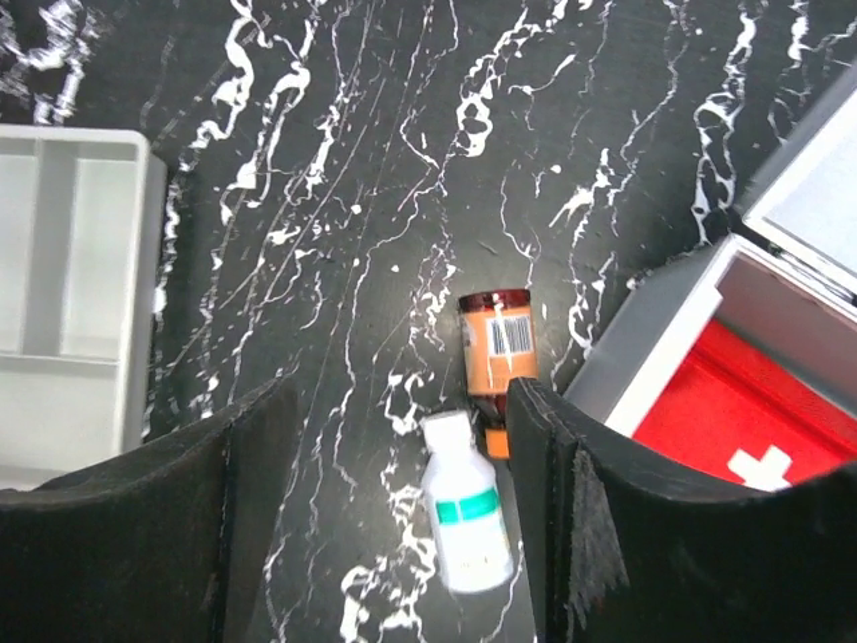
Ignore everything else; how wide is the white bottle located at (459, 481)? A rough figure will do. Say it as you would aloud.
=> forty-two millimetres
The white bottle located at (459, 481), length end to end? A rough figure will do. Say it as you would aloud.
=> one hundred three millimetres
